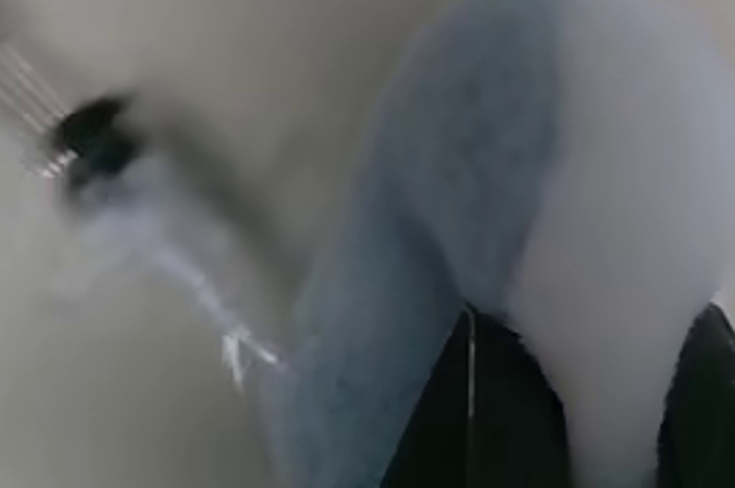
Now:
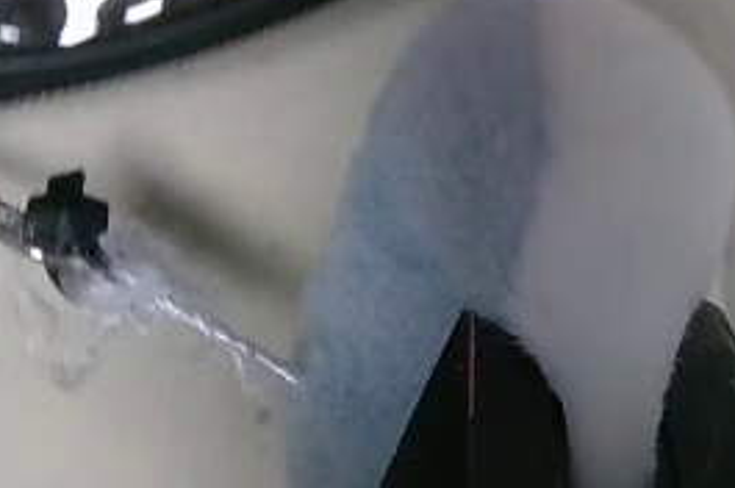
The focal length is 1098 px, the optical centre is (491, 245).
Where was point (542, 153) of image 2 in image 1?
moved
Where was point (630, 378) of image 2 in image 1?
moved
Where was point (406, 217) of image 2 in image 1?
moved
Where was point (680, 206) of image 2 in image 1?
moved
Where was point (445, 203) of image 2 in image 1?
moved
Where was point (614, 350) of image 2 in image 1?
moved
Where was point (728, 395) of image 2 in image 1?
on the gripper
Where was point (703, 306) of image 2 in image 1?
on the gripper
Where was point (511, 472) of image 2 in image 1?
on the gripper
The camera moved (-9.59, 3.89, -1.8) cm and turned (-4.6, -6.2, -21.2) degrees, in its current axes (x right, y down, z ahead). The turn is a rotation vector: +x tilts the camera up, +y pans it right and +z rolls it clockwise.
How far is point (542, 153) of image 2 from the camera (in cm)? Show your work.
In image 1: it moved, so can't triangulate
Depth ~ 10.9 cm
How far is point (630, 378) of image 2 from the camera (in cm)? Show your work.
In image 1: it moved, so can't triangulate
Depth ~ 9.9 cm
